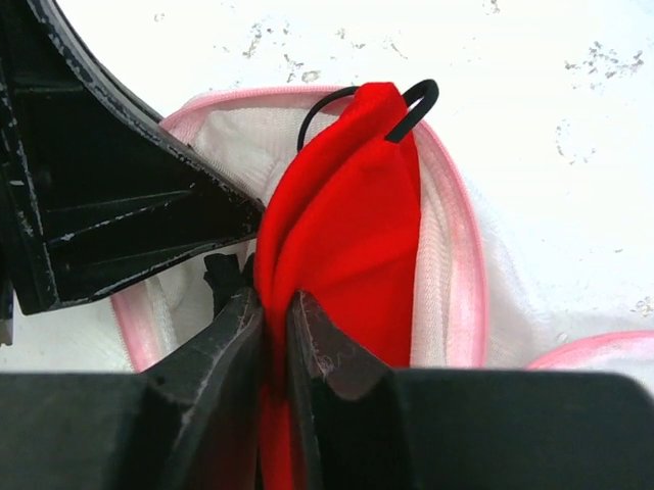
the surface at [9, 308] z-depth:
4.2 inches.
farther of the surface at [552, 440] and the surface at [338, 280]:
The surface at [338, 280].
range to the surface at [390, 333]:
6.9 inches.
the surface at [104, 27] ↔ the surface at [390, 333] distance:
9.5 inches.
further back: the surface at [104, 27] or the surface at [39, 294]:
The surface at [104, 27].
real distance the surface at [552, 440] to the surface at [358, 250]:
4.7 inches.
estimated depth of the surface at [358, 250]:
6.0 inches.
